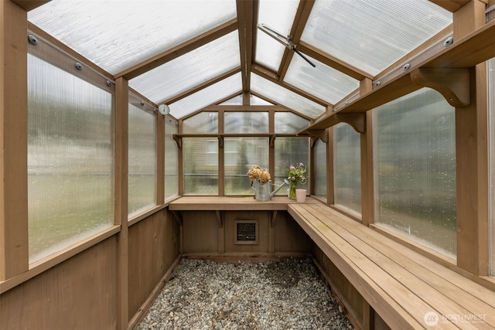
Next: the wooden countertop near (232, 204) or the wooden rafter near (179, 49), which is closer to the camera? the wooden rafter
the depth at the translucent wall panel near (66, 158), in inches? 52.7 inches
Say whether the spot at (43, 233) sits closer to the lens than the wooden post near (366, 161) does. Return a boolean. true
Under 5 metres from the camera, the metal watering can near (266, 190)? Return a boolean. true
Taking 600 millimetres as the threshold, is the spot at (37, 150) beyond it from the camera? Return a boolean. true
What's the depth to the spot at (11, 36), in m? 1.043 metres
